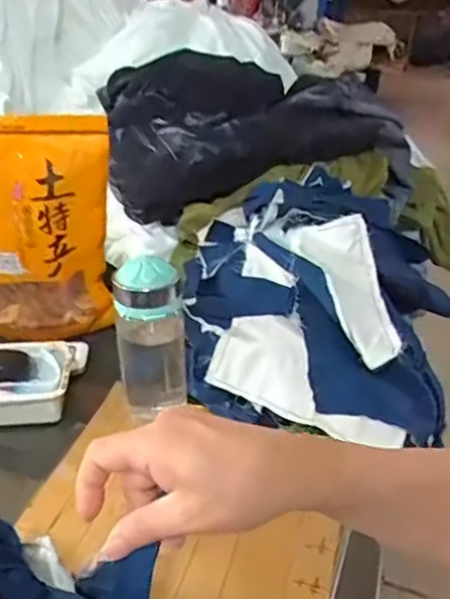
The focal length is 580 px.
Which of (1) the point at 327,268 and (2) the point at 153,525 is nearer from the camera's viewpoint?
(2) the point at 153,525

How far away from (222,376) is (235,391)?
1.9 cm

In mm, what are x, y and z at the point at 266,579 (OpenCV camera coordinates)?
(34, 229, 467)

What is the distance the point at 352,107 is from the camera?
97.4 centimetres

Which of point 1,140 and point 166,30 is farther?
point 166,30

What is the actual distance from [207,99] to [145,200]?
0.734 ft

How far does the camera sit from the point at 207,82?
37.93 inches

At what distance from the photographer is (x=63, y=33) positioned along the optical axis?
1124 millimetres

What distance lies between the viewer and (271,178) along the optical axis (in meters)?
0.844

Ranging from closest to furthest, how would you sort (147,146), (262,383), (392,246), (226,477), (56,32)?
(226,477), (262,383), (392,246), (147,146), (56,32)

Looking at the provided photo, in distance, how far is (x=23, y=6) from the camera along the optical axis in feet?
3.457

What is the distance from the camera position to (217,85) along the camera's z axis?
961mm

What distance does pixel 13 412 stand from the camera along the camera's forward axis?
58.8 centimetres

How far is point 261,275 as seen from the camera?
0.635m

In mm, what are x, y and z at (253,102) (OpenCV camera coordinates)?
(45, -316, 932)

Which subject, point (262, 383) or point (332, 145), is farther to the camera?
point (332, 145)

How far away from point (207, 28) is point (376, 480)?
951 millimetres

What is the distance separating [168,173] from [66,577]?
61.0cm

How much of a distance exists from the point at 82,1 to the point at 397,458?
3.778 ft

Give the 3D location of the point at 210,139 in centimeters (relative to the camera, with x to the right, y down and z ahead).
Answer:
(-2.1, -23.1, 83.7)

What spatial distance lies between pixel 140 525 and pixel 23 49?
0.958m

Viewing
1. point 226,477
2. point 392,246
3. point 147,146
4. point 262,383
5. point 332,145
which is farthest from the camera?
point 332,145

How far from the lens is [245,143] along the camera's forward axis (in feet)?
2.815
